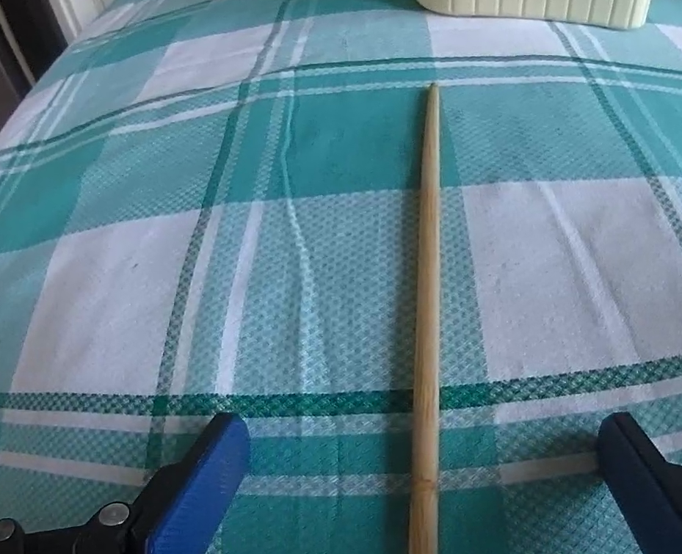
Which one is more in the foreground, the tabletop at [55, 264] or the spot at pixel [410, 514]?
The spot at pixel [410, 514], it seems.

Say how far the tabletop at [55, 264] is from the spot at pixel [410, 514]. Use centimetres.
roughly 17.5cm

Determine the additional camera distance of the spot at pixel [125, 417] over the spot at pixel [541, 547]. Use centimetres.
4.0cm farther.

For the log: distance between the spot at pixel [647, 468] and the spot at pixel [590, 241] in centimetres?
Around 8.7cm.

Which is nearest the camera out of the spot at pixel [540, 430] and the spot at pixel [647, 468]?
Pretty sure it's the spot at pixel [647, 468].

